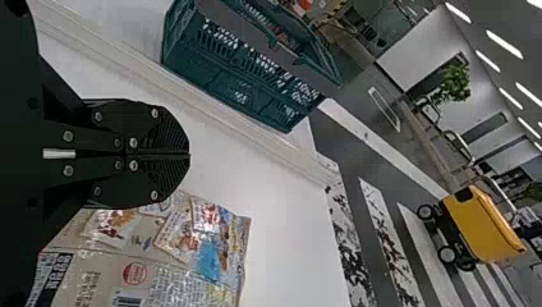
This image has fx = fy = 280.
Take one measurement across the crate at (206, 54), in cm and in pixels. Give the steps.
Real size ≈ 31.8 cm
Opposite edges: (165, 23), (299, 121)
Size in the image = √((299 - 165)² + (121 - 23)²) = 166 px
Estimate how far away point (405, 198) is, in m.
3.43
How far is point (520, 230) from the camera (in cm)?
654.6
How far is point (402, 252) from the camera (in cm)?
247.8
